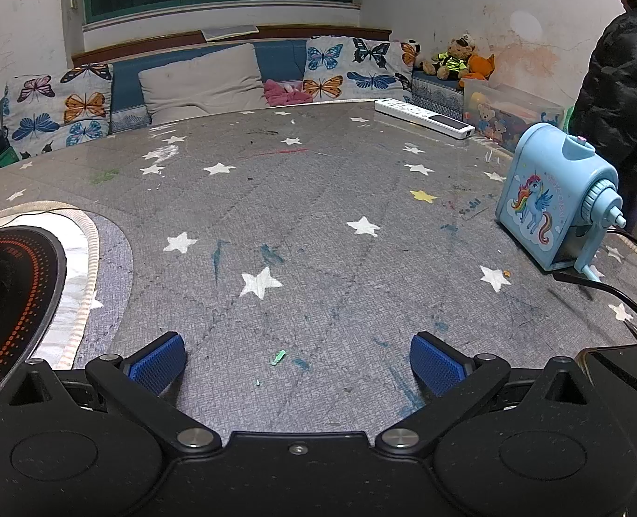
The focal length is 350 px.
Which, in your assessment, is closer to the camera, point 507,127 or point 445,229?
point 445,229

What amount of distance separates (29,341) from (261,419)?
14.4 cm

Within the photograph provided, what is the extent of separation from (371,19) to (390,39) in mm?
298

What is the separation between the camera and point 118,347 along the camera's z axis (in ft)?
0.487

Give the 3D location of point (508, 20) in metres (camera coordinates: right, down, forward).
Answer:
(0.941, -1.138, 1.212)

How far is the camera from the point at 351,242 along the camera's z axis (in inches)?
8.78

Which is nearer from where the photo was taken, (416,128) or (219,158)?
(219,158)

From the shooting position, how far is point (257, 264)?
0.665 feet

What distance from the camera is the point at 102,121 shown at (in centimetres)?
132.6

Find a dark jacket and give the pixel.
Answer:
(629,81)

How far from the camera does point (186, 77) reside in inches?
55.34

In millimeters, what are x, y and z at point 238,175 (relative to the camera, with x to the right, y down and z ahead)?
(-70, -73, 298)

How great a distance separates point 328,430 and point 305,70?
73.56 inches

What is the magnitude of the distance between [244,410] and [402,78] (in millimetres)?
1917

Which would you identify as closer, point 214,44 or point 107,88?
point 107,88

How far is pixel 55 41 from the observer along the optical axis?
1163 millimetres

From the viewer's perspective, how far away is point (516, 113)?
3.936 ft

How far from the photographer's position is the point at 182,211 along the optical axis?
24.9 cm
